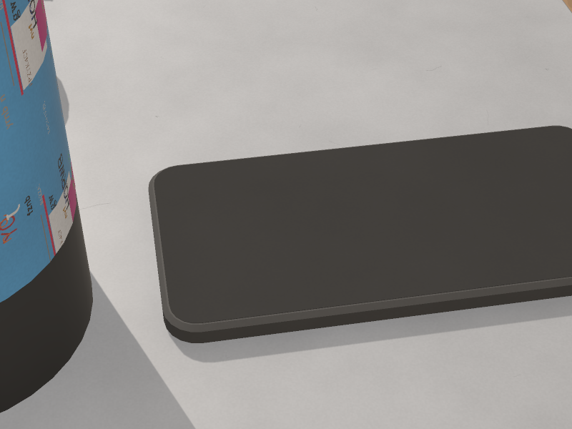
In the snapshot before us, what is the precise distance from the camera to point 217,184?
343 mm

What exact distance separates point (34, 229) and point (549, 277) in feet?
0.499

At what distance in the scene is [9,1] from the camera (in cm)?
22.4

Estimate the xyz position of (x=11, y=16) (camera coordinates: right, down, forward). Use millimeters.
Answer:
(-59, -43, 226)

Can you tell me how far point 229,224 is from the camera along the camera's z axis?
0.329 meters

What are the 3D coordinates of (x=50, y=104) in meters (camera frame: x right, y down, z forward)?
(-0.057, -0.027, 0.255)

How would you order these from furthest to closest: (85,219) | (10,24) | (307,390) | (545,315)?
(85,219) → (545,315) → (307,390) → (10,24)

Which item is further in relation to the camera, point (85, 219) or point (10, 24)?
point (85, 219)

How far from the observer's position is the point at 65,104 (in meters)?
0.387

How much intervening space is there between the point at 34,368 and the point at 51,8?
0.644ft

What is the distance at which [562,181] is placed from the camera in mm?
346

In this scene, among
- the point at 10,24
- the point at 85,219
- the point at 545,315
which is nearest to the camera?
the point at 10,24

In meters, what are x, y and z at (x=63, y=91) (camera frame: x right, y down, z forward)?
(-0.083, -0.046, 0.393)

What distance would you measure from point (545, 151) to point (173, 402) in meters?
0.156

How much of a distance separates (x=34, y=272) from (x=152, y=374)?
4.9 cm

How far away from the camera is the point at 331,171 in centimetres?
34.8

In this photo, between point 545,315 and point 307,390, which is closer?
point 307,390

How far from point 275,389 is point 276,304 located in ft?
0.084

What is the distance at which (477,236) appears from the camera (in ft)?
1.072

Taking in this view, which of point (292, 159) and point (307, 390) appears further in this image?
point (292, 159)

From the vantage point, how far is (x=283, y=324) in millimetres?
304

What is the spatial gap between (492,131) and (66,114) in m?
0.153

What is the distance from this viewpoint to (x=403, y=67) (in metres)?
0.406
